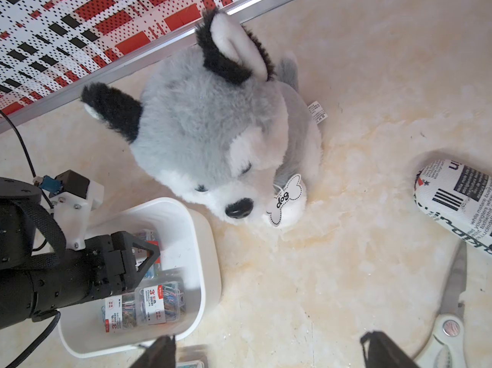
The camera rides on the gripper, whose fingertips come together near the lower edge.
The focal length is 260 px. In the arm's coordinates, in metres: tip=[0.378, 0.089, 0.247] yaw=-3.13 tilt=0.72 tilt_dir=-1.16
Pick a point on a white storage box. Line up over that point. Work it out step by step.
White storage box: at (213, 269)
Going straight down, the gripper lands at: (332, 292)
Gap right in the picture ≈ -0.150 m
Gap up in the picture ≈ 0.023 m
Picture right, in the arm's axes = (cos(yaw), sin(yaw)) = (cos(-3.13), sin(-3.13)) = (-1.000, -0.012)
Picture up, in the arm's axes = (-sin(yaw), cos(yaw)) = (0.012, -1.000)
Move = gap right * picture right + gap up * picture up = -0.150 * (-1.000, -0.012) + 0.023 * (0.012, -1.000) = (0.150, -0.021) m
New position = tip + move = (0.378, 0.089) + (0.150, -0.021) = (0.528, 0.068) m
Distance to move = sqrt(0.150^2 + (-0.021)^2) = 0.151 m
Lined up before moving (within 0.02 m)? 0.151 >= 0.02, so no
